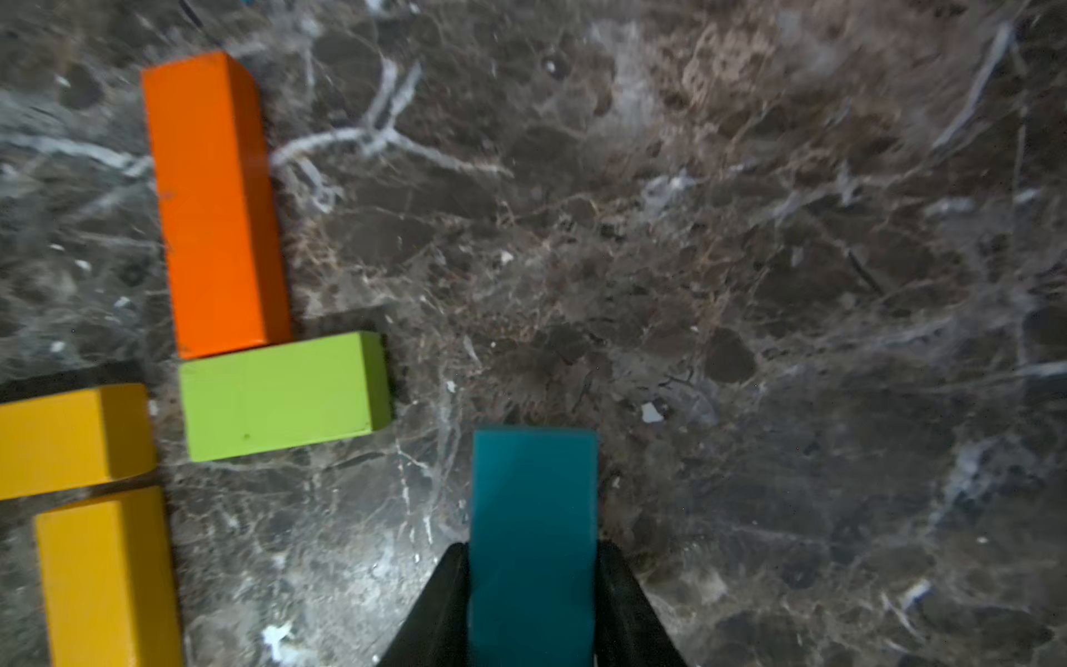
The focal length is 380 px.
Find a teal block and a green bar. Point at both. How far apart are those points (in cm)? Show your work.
Teal block: at (534, 491), depth ≈ 8.6 cm
Green bar: at (283, 398), depth ≈ 11.6 cm
Difference across the image ≈ 7.9 cm
Depth difference = 11.6 − 8.6 = 3.0 cm
Distance = √(difference across the image² + depth difference²) = √(7.9² + 3.0²) = 8.5 cm
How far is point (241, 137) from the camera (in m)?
0.122
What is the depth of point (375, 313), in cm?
13.0
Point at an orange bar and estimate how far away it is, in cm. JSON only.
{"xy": [216, 203], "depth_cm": 11.9}
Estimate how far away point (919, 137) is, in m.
0.120
